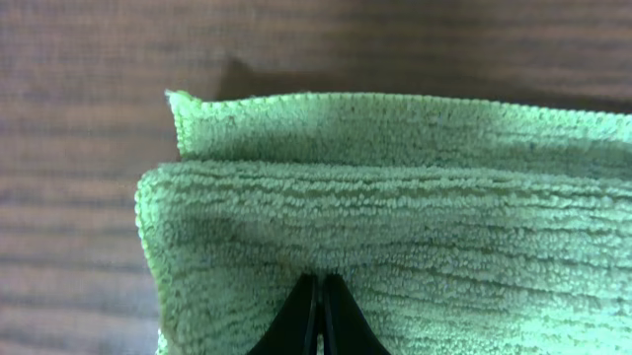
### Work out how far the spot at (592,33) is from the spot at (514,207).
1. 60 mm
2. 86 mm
1

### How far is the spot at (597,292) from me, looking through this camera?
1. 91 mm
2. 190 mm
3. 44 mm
1

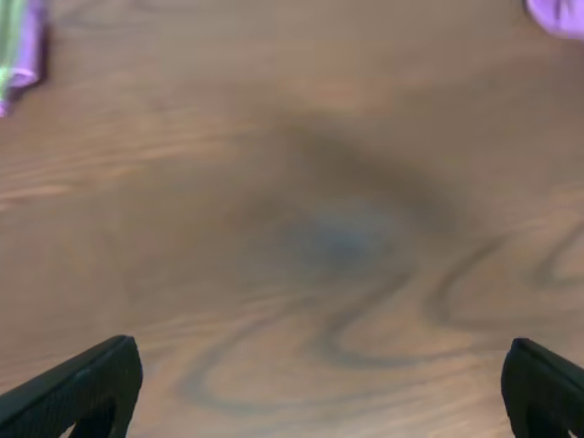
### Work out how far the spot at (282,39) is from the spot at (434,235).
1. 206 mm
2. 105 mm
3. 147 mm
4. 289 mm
4

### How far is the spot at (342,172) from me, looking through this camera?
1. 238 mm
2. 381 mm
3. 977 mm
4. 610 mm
2

